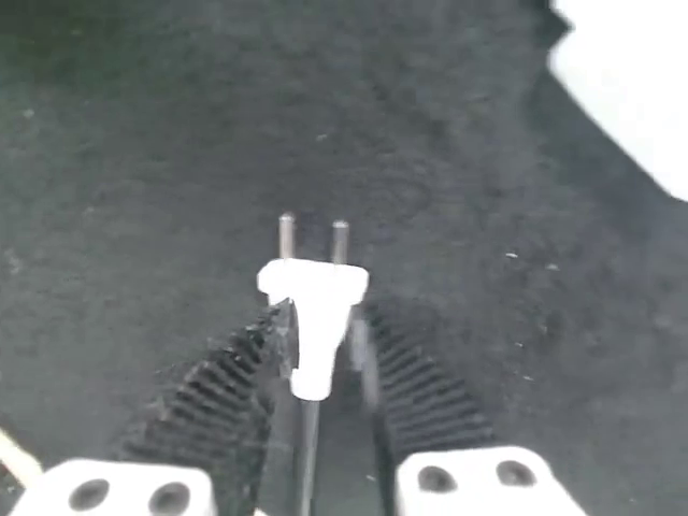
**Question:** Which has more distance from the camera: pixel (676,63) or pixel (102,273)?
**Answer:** Pixel (102,273)

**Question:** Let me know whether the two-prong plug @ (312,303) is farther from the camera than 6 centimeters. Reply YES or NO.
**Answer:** YES

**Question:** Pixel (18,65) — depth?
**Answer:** Around 10.8 centimeters

